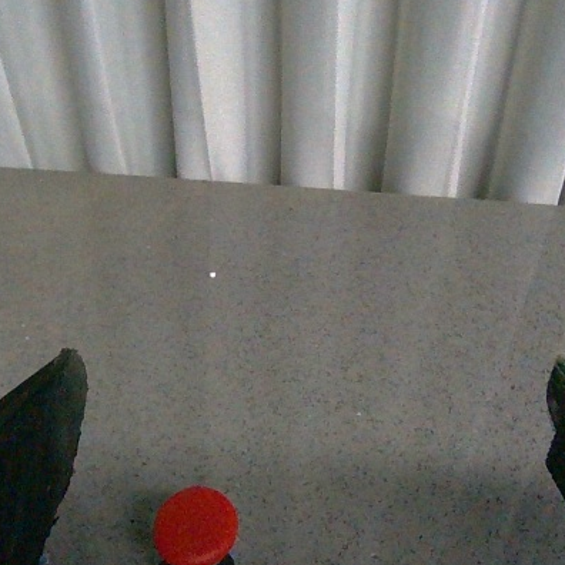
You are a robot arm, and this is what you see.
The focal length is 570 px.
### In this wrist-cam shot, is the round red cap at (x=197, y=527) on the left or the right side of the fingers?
left

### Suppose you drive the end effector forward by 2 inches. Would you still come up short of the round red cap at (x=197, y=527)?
yes

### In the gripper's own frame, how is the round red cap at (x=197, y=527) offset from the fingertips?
left: 1.5 inches; down: 6.4 inches; forward: 3.2 inches

